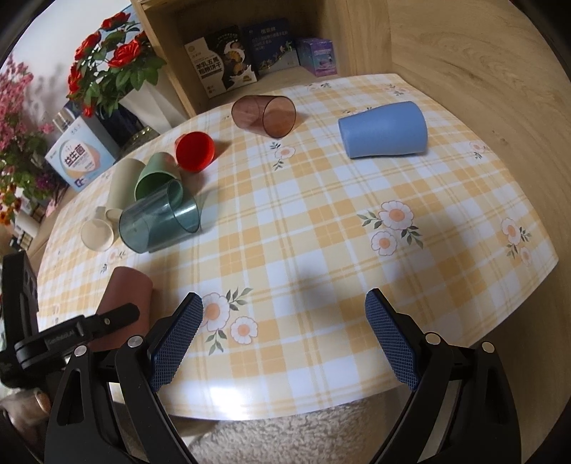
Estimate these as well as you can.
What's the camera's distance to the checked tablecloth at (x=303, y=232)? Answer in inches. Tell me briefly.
The distance from the camera to the checked tablecloth at (x=303, y=232) is 8.9 in.
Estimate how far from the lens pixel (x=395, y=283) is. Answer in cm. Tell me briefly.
Looking through the camera, pixel (x=395, y=283) is about 17.6 cm away.
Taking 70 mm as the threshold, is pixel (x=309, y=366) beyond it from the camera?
Yes.
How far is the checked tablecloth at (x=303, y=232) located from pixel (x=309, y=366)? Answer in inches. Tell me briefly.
Measured in 3D, the distance from the checked tablecloth at (x=303, y=232) to pixel (x=309, y=366) is 5.1 in.
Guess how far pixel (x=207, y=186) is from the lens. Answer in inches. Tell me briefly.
Pixel (x=207, y=186) sits 12.0 in from the camera.
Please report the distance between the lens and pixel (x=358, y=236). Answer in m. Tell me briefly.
Pixel (x=358, y=236) has a depth from the camera of 0.209 m.
